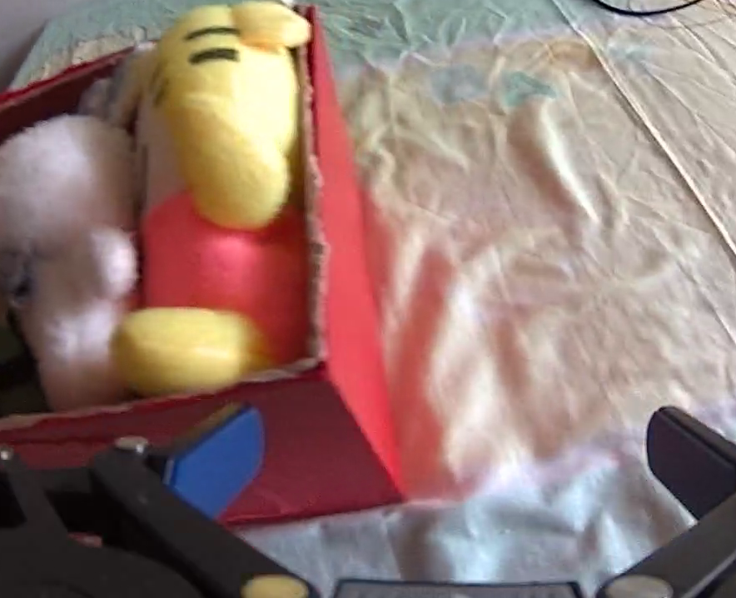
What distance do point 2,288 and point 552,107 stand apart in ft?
1.081

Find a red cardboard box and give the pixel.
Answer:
(350, 241)

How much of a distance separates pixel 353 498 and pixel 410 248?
5.64 inches

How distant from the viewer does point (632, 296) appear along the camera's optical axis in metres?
0.290

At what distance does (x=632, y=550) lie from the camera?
225 millimetres

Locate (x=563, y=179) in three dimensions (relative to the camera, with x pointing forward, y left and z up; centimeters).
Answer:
(33.7, -11.1, 6.8)

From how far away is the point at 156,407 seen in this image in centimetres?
16.3

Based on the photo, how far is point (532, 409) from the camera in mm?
270

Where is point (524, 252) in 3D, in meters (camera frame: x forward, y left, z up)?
(0.317, -0.081, 0.024)

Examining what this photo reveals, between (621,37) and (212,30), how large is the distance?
331 millimetres

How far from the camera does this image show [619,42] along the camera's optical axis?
0.401m

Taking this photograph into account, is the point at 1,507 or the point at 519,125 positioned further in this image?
the point at 519,125

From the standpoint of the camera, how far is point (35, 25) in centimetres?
63.8

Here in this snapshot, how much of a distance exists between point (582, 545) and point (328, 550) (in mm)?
107

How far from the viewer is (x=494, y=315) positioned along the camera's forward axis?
0.301 meters

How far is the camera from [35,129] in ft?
0.672

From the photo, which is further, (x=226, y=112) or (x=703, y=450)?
(x=226, y=112)

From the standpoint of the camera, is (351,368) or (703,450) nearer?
(703,450)

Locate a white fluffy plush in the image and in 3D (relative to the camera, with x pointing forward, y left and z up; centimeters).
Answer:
[54, 224], at (19.5, 11.0, 2.4)

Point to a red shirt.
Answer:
(226,269)
